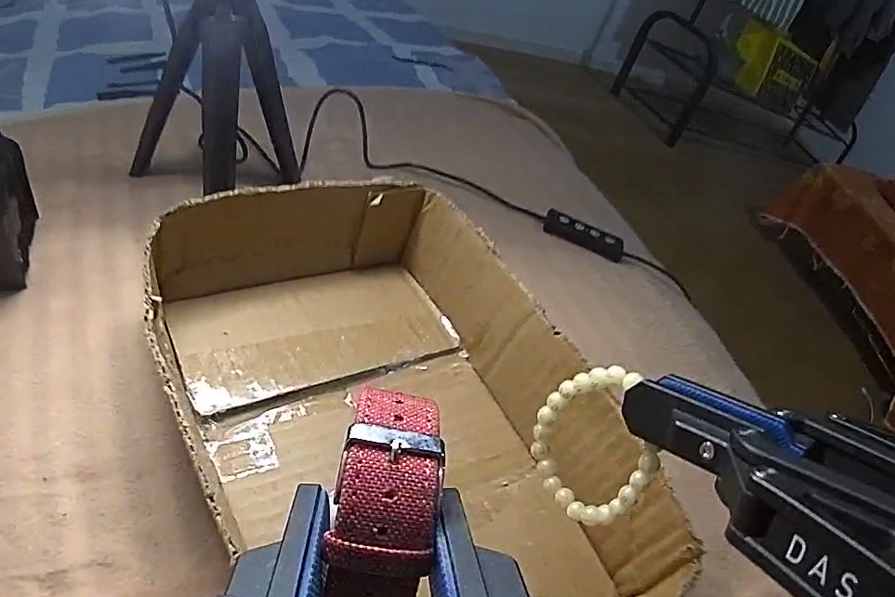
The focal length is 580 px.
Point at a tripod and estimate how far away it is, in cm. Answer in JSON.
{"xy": [223, 26], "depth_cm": 25.3}
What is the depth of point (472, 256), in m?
0.307
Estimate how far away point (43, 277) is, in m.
0.294
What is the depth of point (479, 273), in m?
0.306
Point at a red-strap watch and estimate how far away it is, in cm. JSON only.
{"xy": [388, 492], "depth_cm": 10.1}
